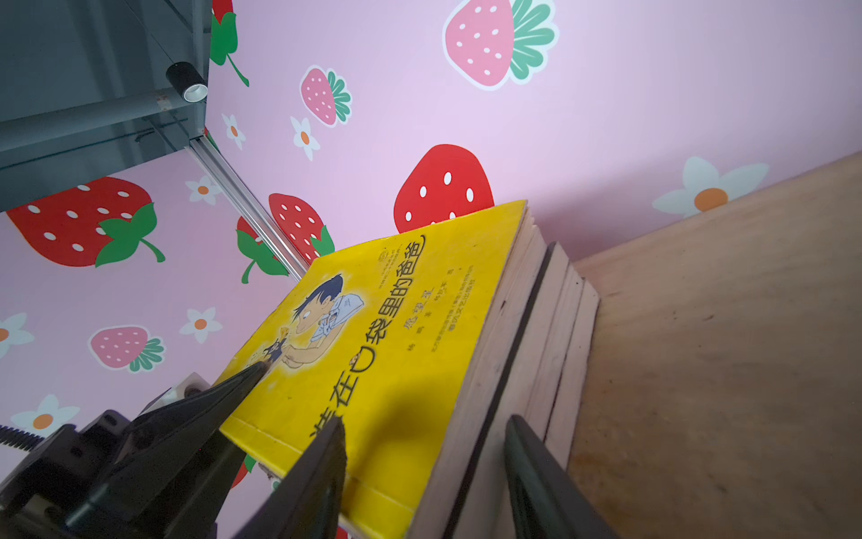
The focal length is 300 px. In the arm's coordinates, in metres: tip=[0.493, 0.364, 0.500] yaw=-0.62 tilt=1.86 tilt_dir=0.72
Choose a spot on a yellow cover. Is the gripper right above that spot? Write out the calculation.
Yellow cover: pixel (405, 290)
Going straight down, the gripper lands at: (428, 436)
Gap right in the image: about 0.010 m, ignoring height (the point only appears left of the landing spot because of the viewpoint)
Gap up in the image: about 0.061 m
Image right, in the arm's axes = (cos(yaw), sin(yaw)) = (cos(-0.62), sin(-0.62)) = (0.814, -0.581)
Image up, in the arm's axes = (-sin(yaw), cos(yaw)) = (0.581, 0.814)
Move = gap right * image right + gap up * image up = 0.010 * (0.814, -0.581) + 0.061 * (0.581, 0.814) = (0.044, 0.044) m
New position = tip + move = (0.493, 0.364) + (0.044, 0.044) = (0.537, 0.408) m
Length of the move = sqrt(0.044^2 + 0.044^2) = 0.062 m
Lined up (within 0.02 m)? 0.062 >= 0.02, so no
